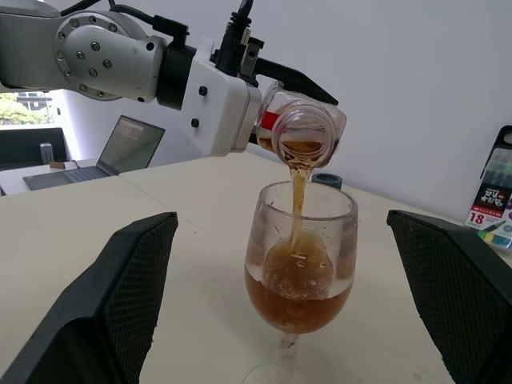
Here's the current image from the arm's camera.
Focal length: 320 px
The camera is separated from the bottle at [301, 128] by 18.0 cm.
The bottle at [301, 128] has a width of 5.2 cm.
